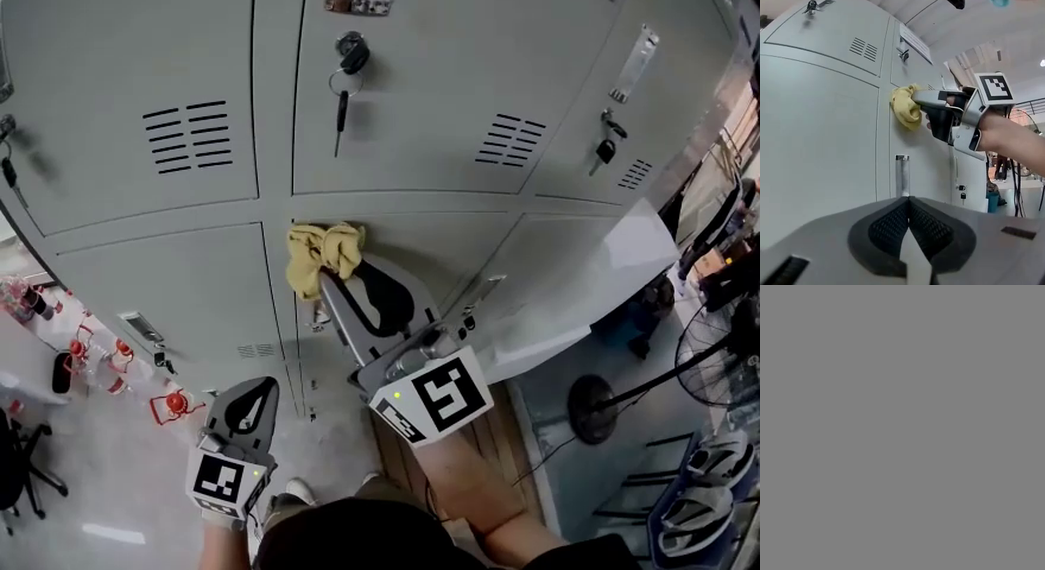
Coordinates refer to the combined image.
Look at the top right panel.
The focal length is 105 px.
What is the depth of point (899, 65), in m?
0.274
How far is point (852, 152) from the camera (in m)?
0.165
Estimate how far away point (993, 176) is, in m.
3.126
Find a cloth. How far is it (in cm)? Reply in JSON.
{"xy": [906, 106], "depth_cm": 19.3}
